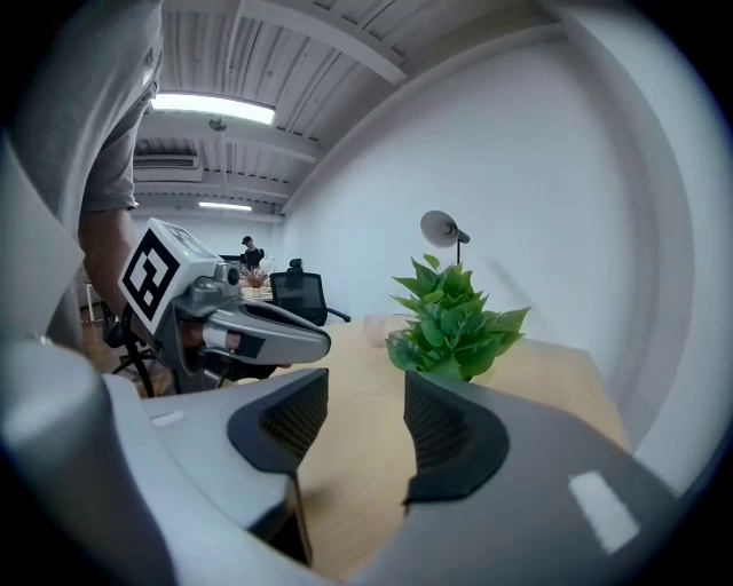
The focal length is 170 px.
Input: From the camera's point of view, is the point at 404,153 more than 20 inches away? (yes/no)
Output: yes
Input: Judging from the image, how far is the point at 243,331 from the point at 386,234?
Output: About 48.9 inches apart.
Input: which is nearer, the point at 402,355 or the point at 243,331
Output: The point at 243,331 is closest.
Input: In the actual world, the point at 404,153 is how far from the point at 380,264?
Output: Approximately 33.8 inches.
